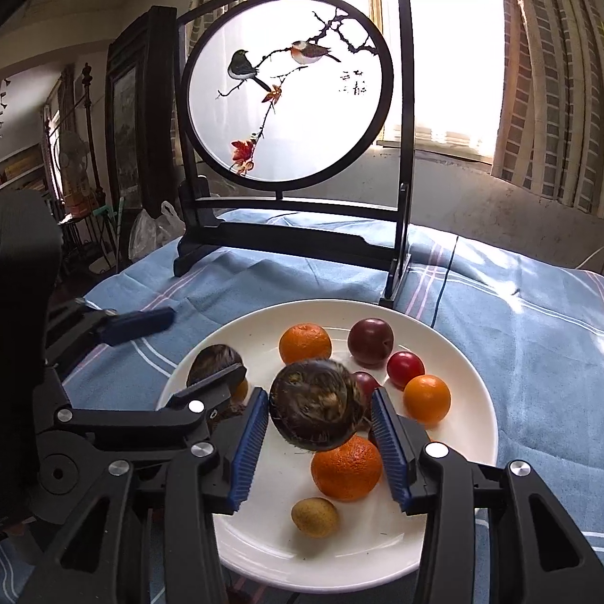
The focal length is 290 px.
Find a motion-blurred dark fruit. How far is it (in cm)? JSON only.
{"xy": [370, 337], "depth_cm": 24.8}
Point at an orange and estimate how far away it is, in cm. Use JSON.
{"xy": [304, 341], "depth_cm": 24.0}
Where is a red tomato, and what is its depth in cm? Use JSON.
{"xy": [404, 365], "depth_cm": 23.0}
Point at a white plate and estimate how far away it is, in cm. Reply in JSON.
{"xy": [375, 548], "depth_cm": 13.4}
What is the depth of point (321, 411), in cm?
11.0
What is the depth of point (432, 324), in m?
0.319
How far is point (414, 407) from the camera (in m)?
0.200
